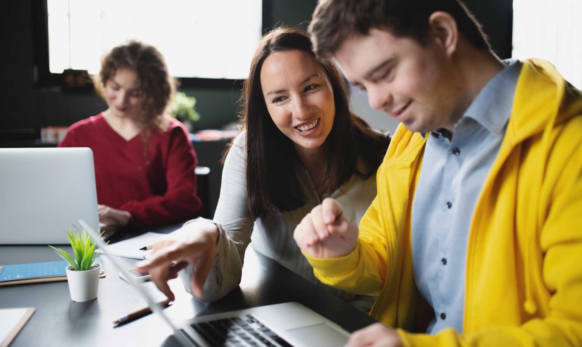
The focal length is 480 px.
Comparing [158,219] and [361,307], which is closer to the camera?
[361,307]

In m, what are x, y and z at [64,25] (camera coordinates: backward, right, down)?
(-3.89, -1.84, -1.21)

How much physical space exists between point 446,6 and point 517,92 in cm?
19

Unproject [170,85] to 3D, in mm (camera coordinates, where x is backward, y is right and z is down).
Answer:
(-2557, -643, -469)

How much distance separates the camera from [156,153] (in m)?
2.41

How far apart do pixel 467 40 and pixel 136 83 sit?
1841 mm

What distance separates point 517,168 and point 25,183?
1.29 m

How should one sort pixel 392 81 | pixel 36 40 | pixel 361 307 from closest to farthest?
pixel 392 81, pixel 361 307, pixel 36 40

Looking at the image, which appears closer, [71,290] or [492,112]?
[492,112]

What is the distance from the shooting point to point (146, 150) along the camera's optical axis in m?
2.40

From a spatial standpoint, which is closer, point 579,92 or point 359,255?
point 579,92

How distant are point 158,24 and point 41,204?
3.20 m

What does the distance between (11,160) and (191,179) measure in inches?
39.9

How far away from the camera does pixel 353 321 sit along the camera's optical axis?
36.7 inches

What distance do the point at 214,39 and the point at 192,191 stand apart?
2.55 meters

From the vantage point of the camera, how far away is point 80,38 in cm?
395

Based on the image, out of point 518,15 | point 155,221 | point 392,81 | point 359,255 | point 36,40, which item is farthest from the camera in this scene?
point 518,15

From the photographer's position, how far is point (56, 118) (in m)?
3.88

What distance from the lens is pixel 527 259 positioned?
2.64 ft

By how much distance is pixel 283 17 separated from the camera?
4488 mm

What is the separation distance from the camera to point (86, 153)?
54.7 inches

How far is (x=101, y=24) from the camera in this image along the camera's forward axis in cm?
404

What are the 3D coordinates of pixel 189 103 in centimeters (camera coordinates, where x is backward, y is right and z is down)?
(-407, -86, -60)
